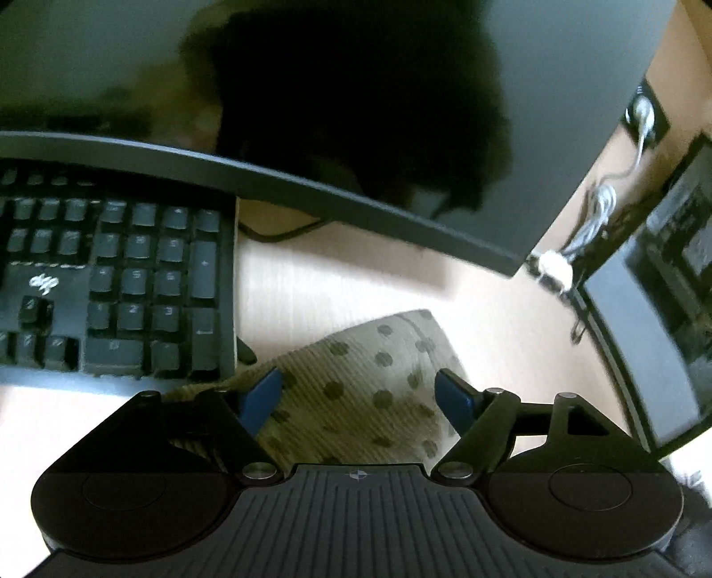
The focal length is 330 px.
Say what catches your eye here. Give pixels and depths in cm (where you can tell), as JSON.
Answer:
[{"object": "large dark curved monitor", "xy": [356, 111], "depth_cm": 13.0}, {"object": "black PC case", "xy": [659, 320]}, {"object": "light wooden desk", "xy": [338, 285], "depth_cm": 26.6}, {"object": "black keyboard", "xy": [111, 276], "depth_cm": 12.9}]

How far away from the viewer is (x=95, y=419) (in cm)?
11.4

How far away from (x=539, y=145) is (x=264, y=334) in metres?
0.20

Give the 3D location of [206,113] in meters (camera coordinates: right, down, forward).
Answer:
(-0.064, -0.072, 0.114)

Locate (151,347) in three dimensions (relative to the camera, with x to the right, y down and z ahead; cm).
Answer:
(-9.8, 2.8, 13.2)

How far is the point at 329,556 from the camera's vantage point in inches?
1.51

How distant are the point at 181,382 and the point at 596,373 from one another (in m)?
0.52

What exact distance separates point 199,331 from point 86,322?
6.0cm

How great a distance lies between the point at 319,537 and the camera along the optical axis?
0.04 meters

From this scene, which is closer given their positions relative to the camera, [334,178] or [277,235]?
[334,178]

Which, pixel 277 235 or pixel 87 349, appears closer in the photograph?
pixel 87 349

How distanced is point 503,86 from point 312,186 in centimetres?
10.7

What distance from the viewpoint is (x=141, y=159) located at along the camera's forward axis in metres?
0.12

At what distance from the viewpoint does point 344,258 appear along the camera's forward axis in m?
0.29

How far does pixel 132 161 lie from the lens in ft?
0.38

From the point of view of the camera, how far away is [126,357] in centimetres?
12.4

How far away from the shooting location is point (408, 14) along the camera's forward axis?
0.10m
